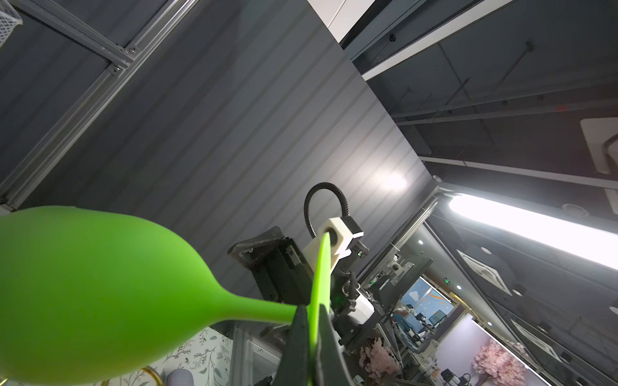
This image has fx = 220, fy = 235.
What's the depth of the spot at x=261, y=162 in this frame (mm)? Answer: 716 mm from the camera.
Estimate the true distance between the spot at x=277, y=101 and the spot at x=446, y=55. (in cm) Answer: About 297.1 cm, straight-line.
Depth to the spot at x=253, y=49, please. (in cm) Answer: Maybe 64.3 cm.
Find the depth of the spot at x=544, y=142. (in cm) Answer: Estimated at 238.1 cm.
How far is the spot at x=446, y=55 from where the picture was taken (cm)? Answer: It's roughly 266.0 cm from the lens.
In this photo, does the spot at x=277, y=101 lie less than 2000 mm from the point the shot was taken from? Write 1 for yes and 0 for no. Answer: 1
